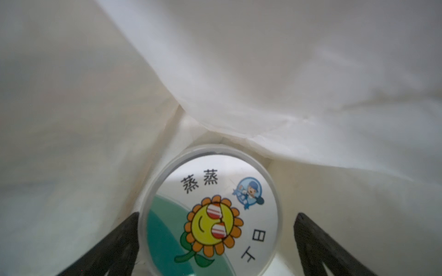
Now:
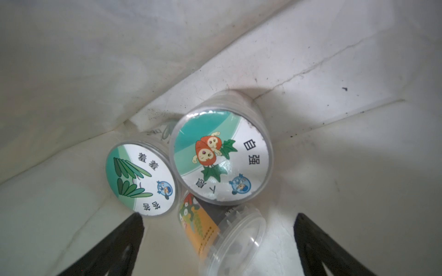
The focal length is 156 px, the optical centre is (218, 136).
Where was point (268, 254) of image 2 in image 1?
out of view
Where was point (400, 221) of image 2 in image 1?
out of view
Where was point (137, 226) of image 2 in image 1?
on the gripper
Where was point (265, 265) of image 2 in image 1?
out of view
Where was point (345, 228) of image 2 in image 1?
out of view
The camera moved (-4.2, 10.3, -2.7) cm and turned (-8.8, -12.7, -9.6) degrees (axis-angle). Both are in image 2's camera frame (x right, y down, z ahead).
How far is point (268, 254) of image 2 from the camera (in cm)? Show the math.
Match in image 1: out of view, so can't triangulate
Depth by eye ≈ 17.3 cm
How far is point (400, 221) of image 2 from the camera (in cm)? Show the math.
Match in image 1: out of view, so can't triangulate
Depth by eye ≈ 13.7 cm
